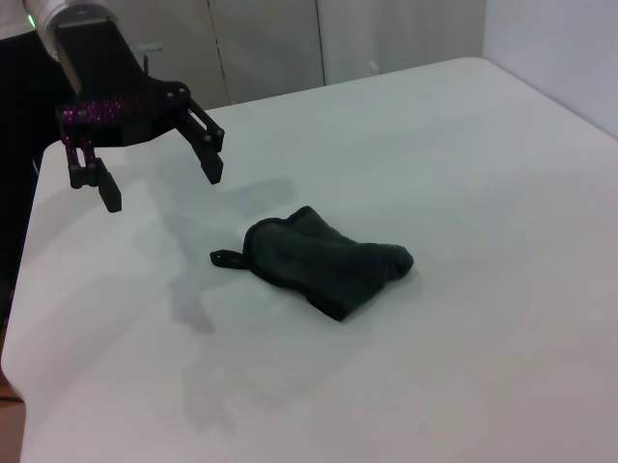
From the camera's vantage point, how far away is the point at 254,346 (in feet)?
1.388

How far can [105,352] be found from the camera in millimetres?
429

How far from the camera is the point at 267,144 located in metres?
0.663

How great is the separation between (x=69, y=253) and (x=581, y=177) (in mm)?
483

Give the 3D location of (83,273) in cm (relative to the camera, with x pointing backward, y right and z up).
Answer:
(-50.1, -19.8, -3.5)

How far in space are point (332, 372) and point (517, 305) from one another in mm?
150

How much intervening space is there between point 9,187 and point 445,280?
3.558 ft

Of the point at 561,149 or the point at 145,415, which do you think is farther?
the point at 561,149

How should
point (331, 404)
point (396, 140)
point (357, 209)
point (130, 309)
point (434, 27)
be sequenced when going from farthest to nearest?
point (434, 27)
point (396, 140)
point (357, 209)
point (130, 309)
point (331, 404)

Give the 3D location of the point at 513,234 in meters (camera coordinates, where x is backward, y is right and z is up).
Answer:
(-0.506, 0.170, -0.002)

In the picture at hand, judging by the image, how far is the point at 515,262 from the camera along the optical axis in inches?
18.79

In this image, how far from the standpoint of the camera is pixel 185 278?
0.488m

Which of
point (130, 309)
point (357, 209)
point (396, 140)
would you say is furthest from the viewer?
point (396, 140)

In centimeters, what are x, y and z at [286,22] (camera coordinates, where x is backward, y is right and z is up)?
(-161.9, -8.1, 58.0)

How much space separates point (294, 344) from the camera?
422 millimetres

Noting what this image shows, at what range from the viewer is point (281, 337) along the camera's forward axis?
0.429 metres

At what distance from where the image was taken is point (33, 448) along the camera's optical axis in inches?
14.53

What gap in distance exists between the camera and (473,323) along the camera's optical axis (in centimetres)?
42.7

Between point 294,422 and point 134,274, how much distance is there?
20.6 cm

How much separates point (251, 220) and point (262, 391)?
197 millimetres

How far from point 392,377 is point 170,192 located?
316mm

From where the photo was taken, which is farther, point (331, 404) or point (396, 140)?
point (396, 140)

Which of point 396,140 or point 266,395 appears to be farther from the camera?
point 396,140
